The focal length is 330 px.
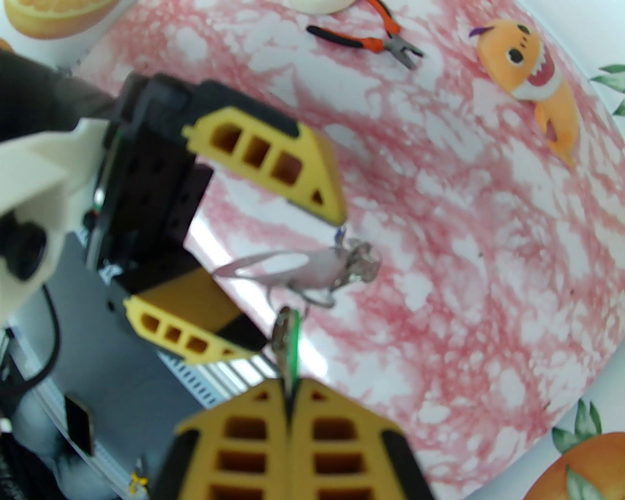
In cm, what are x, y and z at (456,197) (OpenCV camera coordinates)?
(20.3, -4.8, 36.6)

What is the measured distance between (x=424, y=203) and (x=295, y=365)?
0.33 meters

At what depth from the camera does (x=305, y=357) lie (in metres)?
0.40

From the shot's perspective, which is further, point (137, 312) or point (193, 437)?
point (137, 312)

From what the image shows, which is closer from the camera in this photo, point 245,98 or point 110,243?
point 245,98

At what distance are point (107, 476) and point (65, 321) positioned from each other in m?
0.40

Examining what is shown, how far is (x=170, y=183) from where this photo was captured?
14.3cm

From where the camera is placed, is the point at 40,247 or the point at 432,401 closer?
the point at 40,247

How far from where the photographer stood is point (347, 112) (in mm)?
385

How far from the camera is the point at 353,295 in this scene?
38.9cm

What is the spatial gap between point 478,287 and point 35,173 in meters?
0.44

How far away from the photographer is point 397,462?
0.05 meters

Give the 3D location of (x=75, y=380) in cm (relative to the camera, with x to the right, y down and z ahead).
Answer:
(-42.2, 28.1, 47.0)

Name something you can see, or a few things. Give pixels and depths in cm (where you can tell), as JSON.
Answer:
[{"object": "grey keyring", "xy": [288, 270]}, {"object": "orange plush toy", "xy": [532, 83], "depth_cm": 27.7}]

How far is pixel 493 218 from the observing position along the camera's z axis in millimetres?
358

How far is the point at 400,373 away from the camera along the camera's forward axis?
0.38 meters

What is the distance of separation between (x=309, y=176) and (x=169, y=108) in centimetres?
5.6

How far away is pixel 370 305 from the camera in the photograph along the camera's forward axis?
38.6 cm
